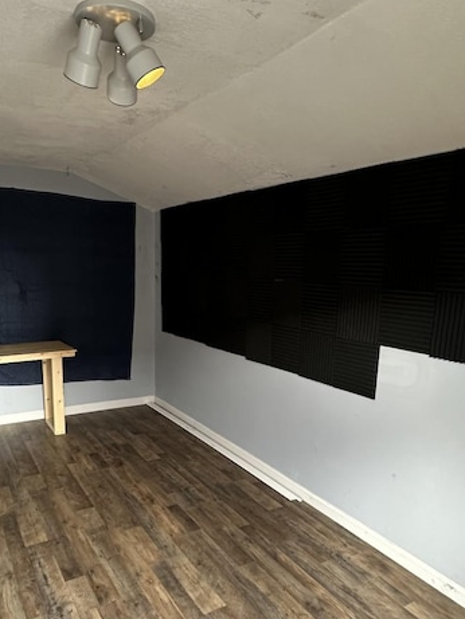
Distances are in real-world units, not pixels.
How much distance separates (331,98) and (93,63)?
3.23ft

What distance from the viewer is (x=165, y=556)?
220cm

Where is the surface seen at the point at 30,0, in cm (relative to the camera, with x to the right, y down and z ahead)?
(-60, -88, 141)

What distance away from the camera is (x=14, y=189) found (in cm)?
388

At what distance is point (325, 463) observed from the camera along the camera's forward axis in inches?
107

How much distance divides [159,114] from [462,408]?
2108 mm

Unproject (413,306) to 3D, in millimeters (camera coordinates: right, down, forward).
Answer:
(885, 11, 2275)

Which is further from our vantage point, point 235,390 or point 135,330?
point 135,330

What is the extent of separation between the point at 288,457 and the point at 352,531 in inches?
25.7

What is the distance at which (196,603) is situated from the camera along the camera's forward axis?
74.1 inches

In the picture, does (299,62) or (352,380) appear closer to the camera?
(299,62)

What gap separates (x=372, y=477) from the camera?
2.42m

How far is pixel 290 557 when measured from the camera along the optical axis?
2253mm

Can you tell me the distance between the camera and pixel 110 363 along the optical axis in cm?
447

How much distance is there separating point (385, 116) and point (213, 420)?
8.70 feet

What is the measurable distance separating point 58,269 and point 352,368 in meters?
2.87

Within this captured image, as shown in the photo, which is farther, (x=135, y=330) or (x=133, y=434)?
(x=135, y=330)

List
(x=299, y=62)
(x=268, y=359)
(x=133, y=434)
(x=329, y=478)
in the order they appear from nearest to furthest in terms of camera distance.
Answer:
(x=299, y=62) → (x=329, y=478) → (x=268, y=359) → (x=133, y=434)

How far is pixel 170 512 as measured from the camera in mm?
2625

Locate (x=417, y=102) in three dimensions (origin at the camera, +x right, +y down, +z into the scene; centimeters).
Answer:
(70, -77, 188)

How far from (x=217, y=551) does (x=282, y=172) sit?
88.9 inches

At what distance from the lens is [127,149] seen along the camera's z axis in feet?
10.5

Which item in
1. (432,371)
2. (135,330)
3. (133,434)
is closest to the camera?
(432,371)
